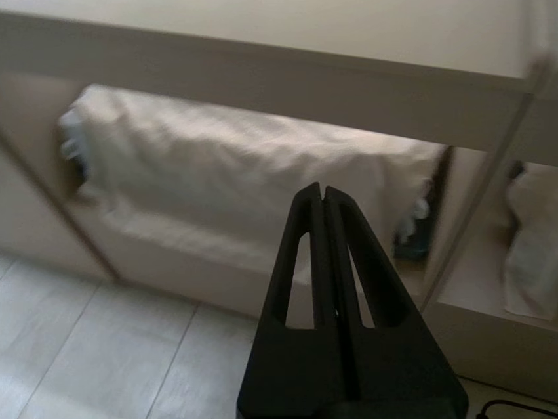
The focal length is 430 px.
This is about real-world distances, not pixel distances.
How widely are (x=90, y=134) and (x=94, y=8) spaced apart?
1.414 ft

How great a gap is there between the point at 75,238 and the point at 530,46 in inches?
40.57

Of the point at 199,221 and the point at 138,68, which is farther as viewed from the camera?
the point at 199,221

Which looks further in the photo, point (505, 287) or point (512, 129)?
point (505, 287)

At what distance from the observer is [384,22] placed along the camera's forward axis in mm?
454

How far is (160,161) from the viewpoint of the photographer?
0.885m

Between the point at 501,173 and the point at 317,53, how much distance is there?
0.841 ft

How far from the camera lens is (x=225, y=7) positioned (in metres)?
0.492

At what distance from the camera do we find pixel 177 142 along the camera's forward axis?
0.852 m

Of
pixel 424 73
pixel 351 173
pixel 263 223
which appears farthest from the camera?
pixel 263 223

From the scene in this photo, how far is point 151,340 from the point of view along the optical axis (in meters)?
1.208

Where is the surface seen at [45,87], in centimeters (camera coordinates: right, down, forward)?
(-46.6, -24.4, 86.4)

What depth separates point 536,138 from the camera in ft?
1.436

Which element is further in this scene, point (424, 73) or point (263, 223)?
point (263, 223)

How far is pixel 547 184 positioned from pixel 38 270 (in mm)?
1409

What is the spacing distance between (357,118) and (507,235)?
536mm

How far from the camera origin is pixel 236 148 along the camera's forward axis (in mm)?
815

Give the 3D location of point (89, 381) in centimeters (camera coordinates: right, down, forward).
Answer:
(-51.5, 46.5, 115.7)

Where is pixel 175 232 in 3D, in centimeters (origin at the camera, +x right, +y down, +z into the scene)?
(-22.2, 4.9, 92.2)

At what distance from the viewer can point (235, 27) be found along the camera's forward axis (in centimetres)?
46.7

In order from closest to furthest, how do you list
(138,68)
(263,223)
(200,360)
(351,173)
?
1. (138,68)
2. (351,173)
3. (263,223)
4. (200,360)

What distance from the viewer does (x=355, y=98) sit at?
0.468 meters

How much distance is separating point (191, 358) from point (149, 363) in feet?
0.389
